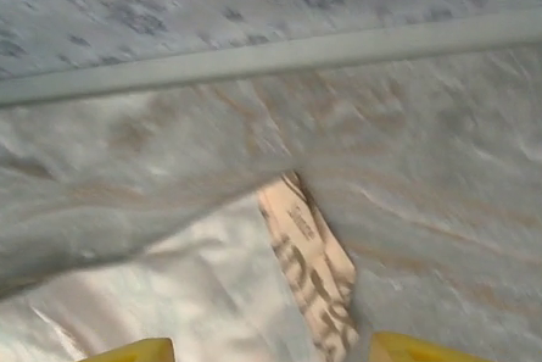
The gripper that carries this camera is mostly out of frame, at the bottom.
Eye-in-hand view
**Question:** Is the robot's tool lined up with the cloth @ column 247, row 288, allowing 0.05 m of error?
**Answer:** No.

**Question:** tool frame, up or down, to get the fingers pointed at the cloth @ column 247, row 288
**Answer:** Down.

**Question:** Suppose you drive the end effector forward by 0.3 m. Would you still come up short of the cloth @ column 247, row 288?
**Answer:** No.

